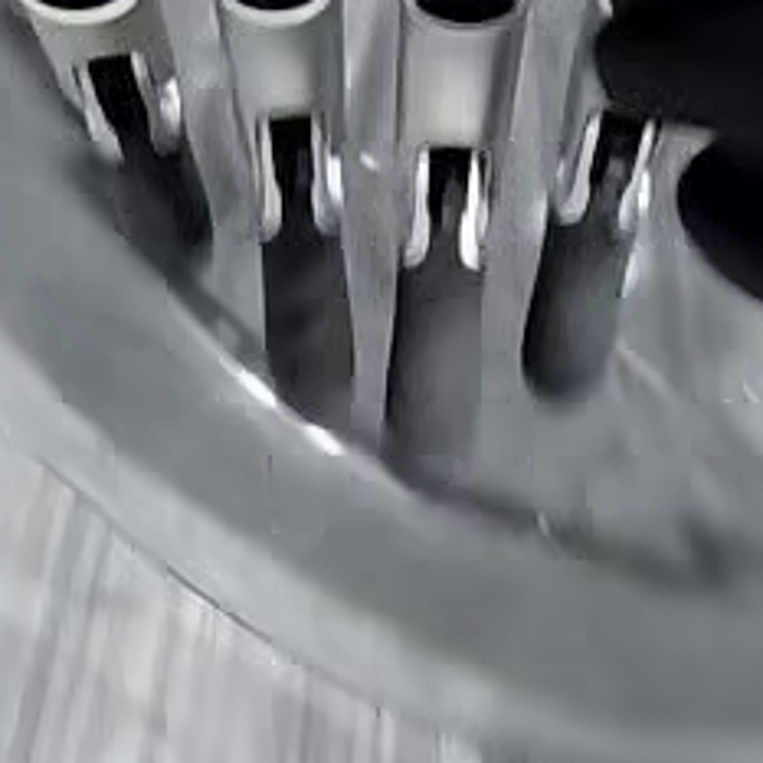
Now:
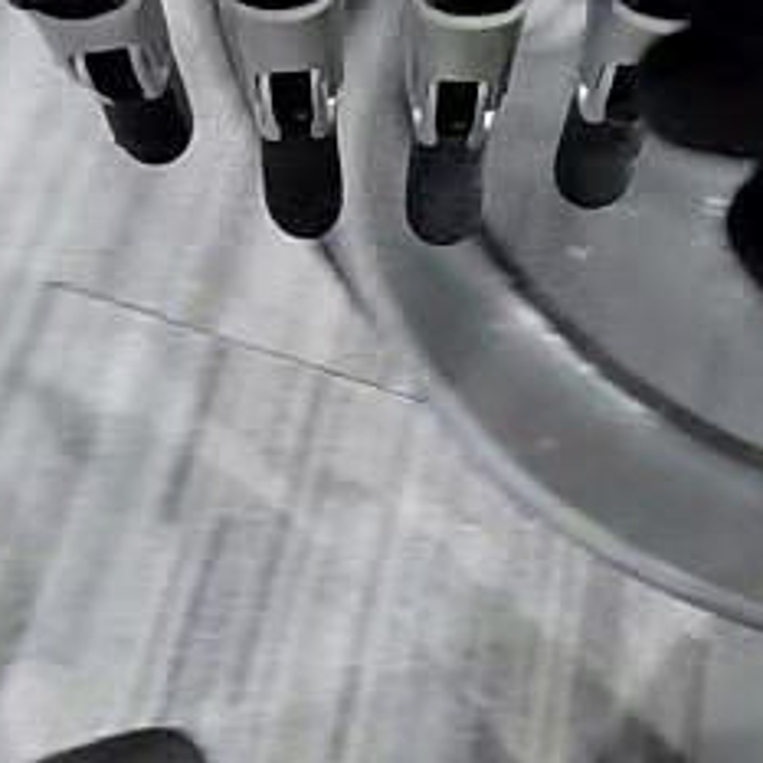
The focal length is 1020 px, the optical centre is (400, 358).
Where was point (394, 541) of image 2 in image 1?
[182, 658]
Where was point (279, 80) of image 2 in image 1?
on the gripper
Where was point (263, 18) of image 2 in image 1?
on the gripper
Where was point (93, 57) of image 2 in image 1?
on the gripper
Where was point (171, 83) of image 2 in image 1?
on the gripper
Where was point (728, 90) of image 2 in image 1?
on the gripper
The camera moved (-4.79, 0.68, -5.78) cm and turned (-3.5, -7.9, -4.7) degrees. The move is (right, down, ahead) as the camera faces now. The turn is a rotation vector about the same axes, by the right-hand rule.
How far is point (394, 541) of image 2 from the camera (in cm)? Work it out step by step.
Same point in image 1: (182, 658)
Lens distortion: small
Corrected for the turn = (182, 658) rotated by (3.5, 7.9, 4.7) degrees = (307, 574)
Parallax in x = 307 - 394 = -87 px
Pixels from centre = 307 - 400 = -93 px
Depth = (focal length * move right - pixels from centre * move ahead) / parallax = (1020 * (-4.79) - (-93) * (-5.78)) / (-87) = (-4885.8 - 537.54) / (-87) = -5423.34 / (-87) = 62.3 cm
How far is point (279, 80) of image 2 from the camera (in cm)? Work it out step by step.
Same point in image 1: it moves with the camera, so can't triangulate
Depth by eye ≈ 16.2 cm
